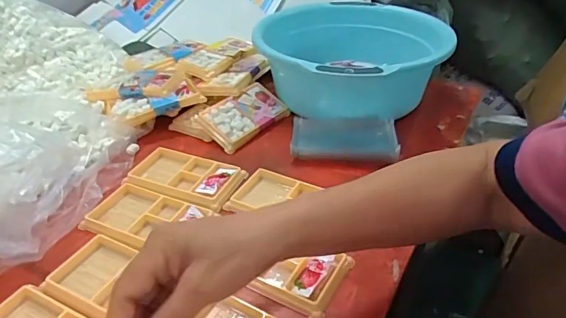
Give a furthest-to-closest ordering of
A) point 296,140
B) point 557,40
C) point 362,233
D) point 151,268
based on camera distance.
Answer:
point 557,40 → point 296,140 → point 362,233 → point 151,268

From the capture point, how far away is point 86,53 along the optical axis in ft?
2.44

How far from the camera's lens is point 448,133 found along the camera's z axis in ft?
2.05

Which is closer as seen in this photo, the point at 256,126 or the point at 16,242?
the point at 16,242

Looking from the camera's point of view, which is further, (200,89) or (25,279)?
(200,89)

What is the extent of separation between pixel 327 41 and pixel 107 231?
1.635 feet

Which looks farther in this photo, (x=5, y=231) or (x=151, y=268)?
(x=5, y=231)

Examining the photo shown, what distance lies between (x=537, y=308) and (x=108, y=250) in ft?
1.98

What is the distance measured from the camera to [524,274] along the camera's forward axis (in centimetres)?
64.4

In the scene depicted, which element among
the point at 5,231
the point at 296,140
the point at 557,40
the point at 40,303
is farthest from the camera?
the point at 557,40

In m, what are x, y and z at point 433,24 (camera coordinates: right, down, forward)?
(0.242, -0.216, 0.698)

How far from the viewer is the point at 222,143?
602 mm

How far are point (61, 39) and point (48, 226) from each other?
1.304ft

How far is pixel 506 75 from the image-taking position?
1.20 metres

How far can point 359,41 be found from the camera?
769 millimetres

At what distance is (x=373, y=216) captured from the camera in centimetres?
33.7

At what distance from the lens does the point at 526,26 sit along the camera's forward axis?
1.11 m

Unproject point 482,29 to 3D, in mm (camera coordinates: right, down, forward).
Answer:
(545, -354, 1187)

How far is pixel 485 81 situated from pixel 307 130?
35.59 inches

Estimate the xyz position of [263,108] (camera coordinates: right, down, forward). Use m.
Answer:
(-0.030, -0.074, 0.646)

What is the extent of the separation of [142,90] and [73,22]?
0.27 m

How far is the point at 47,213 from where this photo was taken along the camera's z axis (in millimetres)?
477

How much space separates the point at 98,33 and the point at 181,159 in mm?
351
